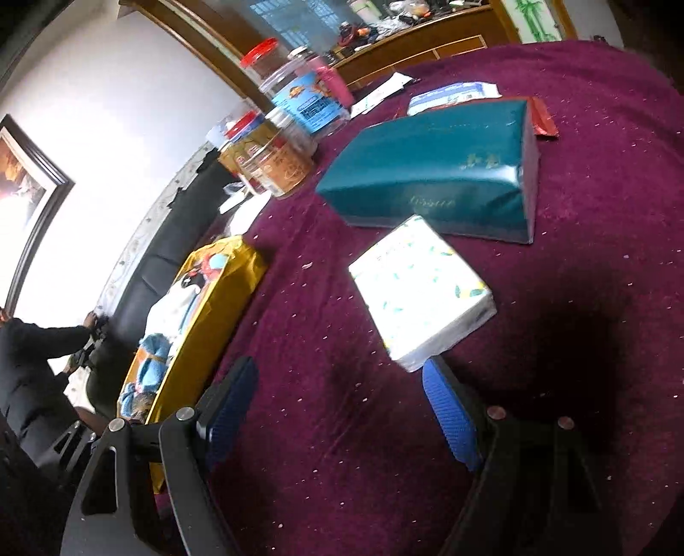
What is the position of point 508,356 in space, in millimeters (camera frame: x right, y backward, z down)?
(76, -99, 31)

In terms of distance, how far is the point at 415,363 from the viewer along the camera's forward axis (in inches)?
4.66

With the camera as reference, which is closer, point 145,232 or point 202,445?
point 202,445

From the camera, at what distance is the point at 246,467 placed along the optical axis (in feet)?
0.488

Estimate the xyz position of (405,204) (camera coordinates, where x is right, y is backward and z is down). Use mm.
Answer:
(38, -148, -49)

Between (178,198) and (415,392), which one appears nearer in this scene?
(415,392)

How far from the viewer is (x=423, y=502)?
0.273 feet

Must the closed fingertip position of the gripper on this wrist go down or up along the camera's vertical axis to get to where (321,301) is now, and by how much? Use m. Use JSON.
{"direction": "up", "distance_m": 0.026}

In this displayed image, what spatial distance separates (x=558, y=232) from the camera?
0.351 feet

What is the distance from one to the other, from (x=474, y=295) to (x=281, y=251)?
0.720ft

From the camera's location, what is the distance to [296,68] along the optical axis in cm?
33.3

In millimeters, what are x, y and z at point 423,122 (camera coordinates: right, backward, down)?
(55, -145, -111)

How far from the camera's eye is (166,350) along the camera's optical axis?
255mm

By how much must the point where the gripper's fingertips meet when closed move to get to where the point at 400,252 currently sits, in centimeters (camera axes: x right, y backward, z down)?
(3.1, -1.1, -5.6)

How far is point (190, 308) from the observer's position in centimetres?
31.0

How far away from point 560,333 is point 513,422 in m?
0.055

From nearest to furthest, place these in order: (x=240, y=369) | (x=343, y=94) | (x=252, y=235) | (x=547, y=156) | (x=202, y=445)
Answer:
(x=202, y=445) → (x=240, y=369) → (x=547, y=156) → (x=252, y=235) → (x=343, y=94)

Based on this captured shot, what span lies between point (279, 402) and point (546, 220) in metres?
0.207

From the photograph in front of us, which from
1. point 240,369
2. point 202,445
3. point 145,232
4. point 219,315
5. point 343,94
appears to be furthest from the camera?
point 145,232

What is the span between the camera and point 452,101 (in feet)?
0.724

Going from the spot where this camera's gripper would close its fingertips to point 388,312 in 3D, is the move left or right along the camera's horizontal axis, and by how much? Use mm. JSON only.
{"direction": "right", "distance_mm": 22}

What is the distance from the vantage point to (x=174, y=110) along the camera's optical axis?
44.08 inches

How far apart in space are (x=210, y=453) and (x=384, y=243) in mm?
135

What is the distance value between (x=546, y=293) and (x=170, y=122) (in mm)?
1863

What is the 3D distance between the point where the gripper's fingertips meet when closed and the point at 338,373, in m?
0.027

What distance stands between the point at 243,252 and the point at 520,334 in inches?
9.80

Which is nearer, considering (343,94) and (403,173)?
(403,173)
